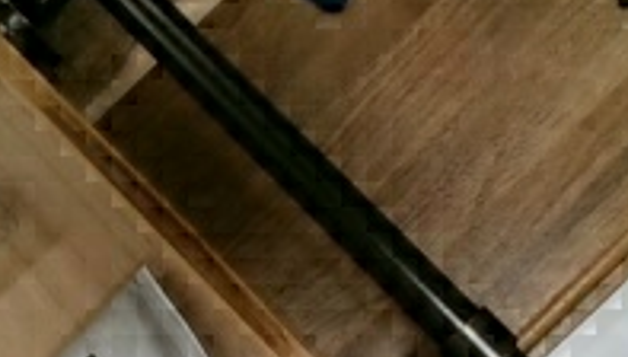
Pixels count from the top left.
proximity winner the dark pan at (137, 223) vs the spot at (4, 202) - dark pan not visible
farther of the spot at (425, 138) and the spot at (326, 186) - the spot at (425, 138)
